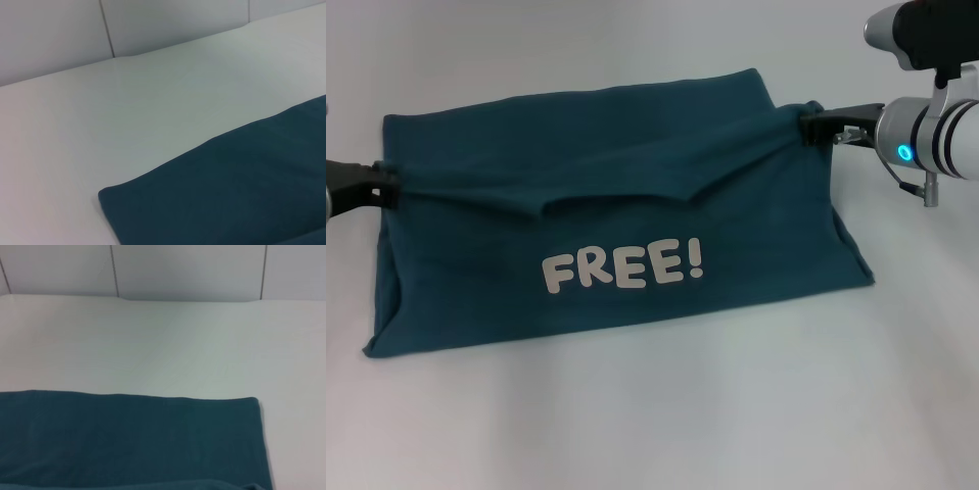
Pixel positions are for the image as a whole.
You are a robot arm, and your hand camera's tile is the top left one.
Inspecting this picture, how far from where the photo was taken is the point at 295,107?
47.7 centimetres

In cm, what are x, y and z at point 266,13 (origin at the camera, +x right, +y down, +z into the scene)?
(29.7, -30.5, 86.8)

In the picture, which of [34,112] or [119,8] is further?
[119,8]

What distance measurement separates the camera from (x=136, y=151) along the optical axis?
45.4 centimetres

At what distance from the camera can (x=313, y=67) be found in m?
0.579

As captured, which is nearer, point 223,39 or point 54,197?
point 54,197

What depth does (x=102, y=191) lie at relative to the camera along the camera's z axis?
394mm

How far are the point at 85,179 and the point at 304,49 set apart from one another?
1.714 feet

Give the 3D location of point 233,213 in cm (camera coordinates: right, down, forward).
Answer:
(7.7, 9.3, 32.7)

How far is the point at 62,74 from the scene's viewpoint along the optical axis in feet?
2.511

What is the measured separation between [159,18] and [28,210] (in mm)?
571

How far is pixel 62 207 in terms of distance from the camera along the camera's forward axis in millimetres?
383

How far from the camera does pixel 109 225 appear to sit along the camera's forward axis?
1.140 ft

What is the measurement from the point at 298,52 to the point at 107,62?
1.456 feet

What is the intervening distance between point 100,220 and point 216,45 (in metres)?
0.545

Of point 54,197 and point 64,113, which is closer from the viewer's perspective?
point 54,197

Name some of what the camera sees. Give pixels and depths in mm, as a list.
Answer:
- blue shirt (228, 194): 348 mm

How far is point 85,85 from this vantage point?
2.247 feet
